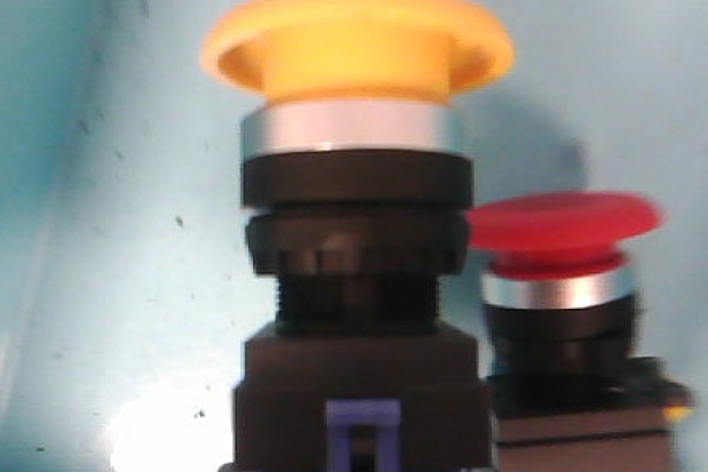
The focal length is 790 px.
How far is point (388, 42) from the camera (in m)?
0.091
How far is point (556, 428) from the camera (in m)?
0.152
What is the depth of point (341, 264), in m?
0.092
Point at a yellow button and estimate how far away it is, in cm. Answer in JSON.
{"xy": [338, 39], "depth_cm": 9.1}
